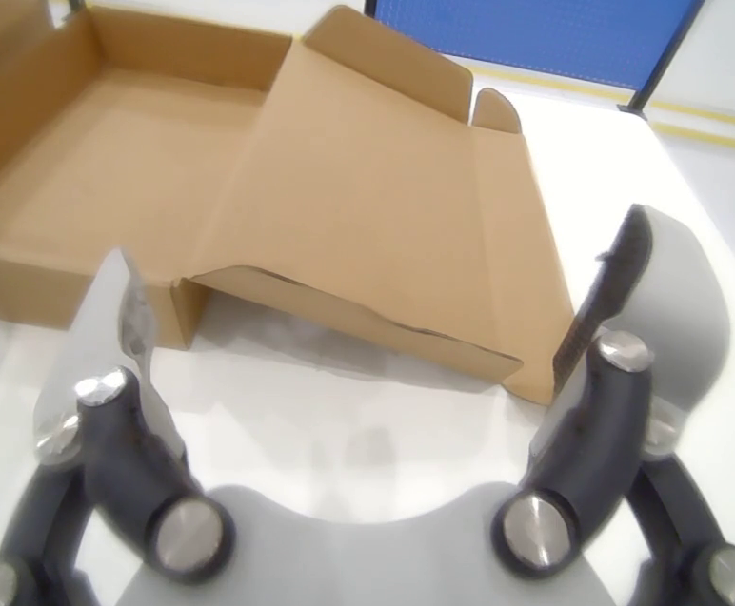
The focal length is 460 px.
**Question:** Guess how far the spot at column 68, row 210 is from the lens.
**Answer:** Around 13.5 inches.

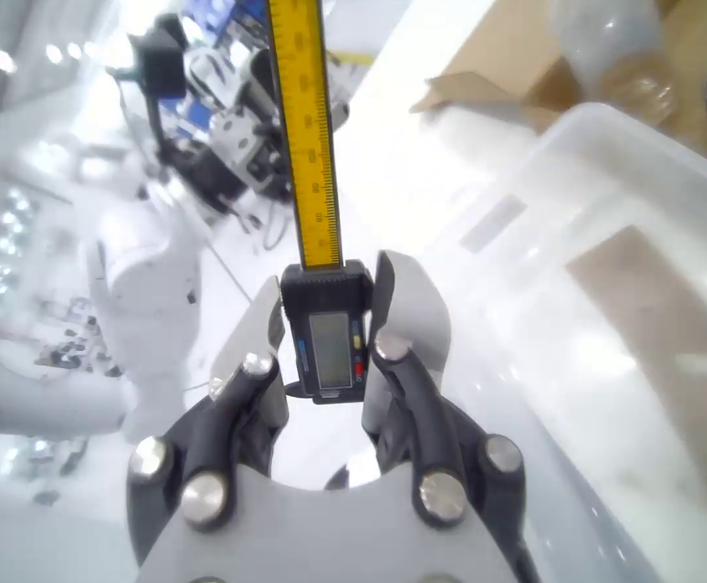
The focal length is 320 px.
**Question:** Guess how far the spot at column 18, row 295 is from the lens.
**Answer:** Around 131.9 inches.

